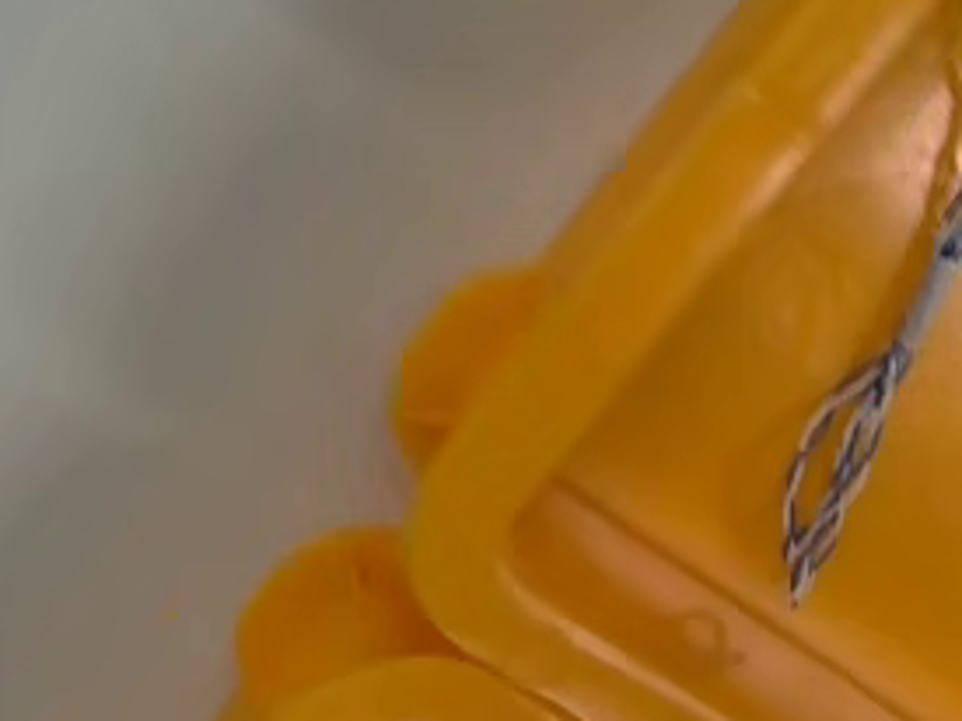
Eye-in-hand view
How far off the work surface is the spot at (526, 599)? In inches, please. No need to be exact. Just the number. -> 3
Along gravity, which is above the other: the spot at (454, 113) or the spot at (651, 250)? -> spot at (651, 250)
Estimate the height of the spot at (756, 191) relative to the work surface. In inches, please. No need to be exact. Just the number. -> 3
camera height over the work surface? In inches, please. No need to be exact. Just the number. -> 10
